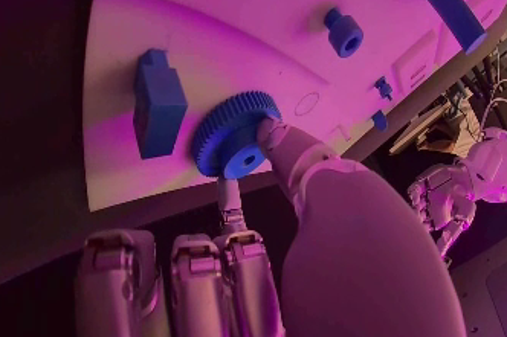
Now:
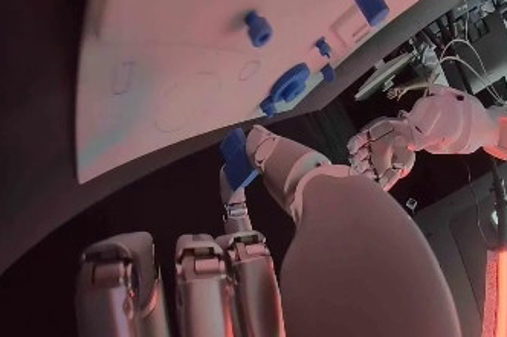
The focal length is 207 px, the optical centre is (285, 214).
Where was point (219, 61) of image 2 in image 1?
[281, 82]
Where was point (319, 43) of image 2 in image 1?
[380, 83]
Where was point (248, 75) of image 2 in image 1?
[306, 110]
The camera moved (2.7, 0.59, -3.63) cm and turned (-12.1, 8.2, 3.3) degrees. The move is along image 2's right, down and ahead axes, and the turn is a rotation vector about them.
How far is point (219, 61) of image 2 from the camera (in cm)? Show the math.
Same point in image 1: (281, 82)
Lens distortion: too large to triangulate
Depth ≈ 13.4 cm
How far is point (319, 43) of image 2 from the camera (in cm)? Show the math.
Same point in image 1: (380, 83)
Lens distortion: too large to triangulate
Depth ≈ 20.8 cm
